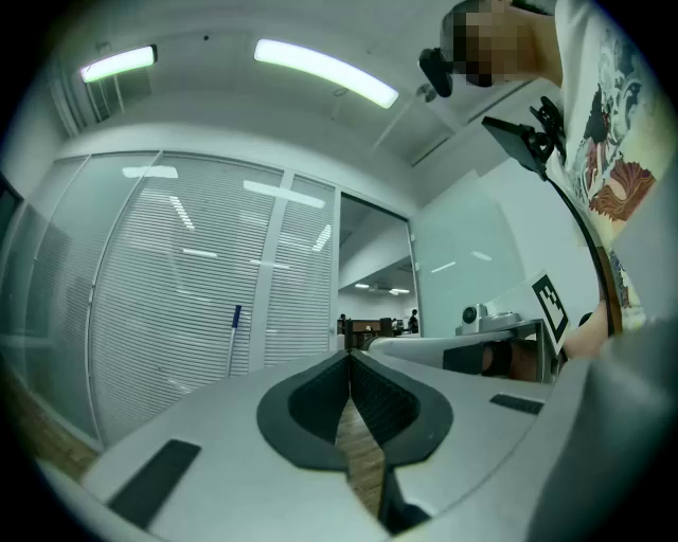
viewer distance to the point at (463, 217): 1.19 m.
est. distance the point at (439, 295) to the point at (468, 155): 2.06 m.
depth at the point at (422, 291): 1.56 m.
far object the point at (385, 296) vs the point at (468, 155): The point at (385, 296).
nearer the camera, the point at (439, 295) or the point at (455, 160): The point at (439, 295).
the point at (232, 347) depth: 0.70 m.
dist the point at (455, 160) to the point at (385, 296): 4.23 m.
